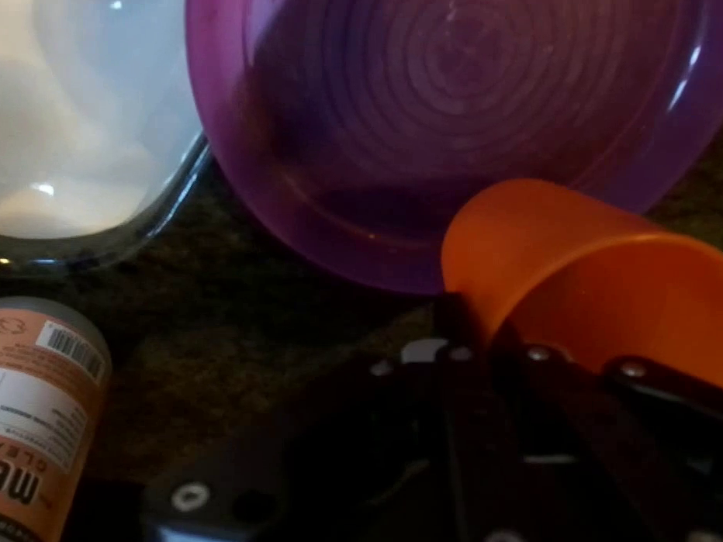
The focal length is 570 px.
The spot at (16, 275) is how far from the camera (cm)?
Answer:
23.3 centimeters
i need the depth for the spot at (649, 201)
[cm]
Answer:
22.3 centimeters
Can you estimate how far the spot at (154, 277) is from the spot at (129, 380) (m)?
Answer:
0.065 meters
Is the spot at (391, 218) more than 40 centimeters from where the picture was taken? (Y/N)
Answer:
N
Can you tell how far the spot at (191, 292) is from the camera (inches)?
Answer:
9.8 inches
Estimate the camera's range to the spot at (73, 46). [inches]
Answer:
7.9 inches
